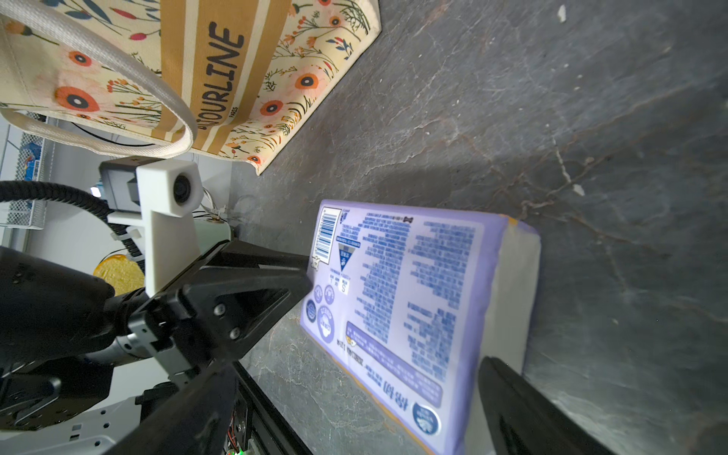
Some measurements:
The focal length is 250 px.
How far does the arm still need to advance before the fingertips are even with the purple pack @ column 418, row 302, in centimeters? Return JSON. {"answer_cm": 2.7}
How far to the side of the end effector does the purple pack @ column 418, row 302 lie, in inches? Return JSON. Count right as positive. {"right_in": 1.1}
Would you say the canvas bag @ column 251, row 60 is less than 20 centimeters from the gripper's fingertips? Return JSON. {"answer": false}
